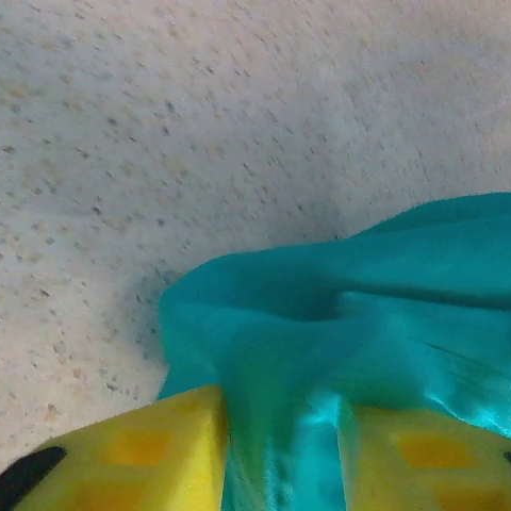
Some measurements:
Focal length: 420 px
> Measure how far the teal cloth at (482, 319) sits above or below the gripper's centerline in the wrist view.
0.018 m up
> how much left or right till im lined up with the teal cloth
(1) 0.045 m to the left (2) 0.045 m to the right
(2) 0.045 m to the right
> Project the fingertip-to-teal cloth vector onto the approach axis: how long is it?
0.009 m
